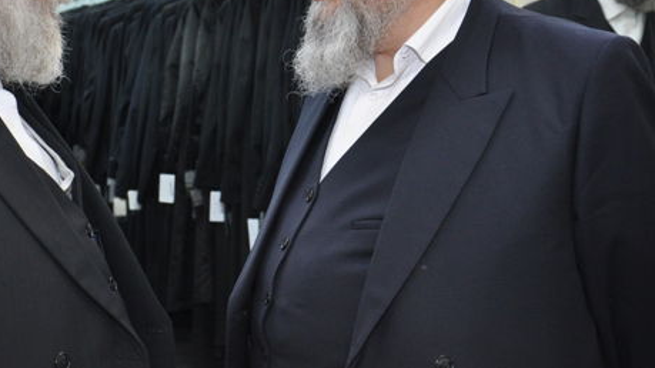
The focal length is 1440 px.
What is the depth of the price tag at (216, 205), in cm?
460.0
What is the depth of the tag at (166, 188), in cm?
505.0
